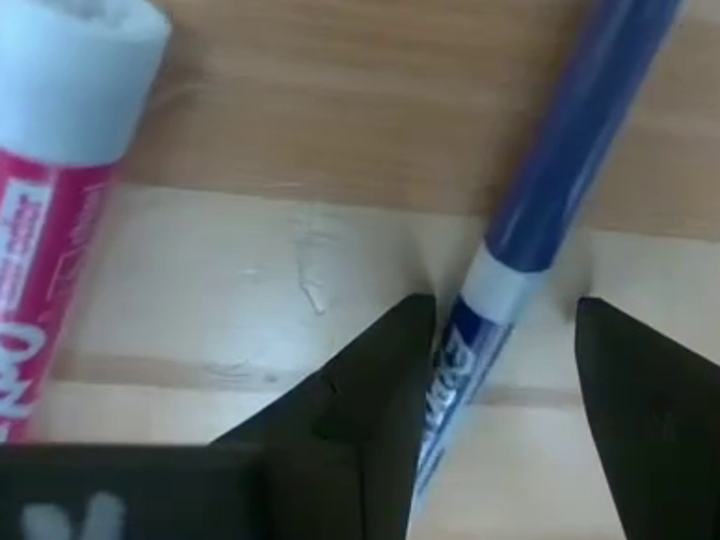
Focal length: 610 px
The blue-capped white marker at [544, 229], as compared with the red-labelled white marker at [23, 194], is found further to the right in the image.
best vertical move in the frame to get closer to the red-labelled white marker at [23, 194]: up
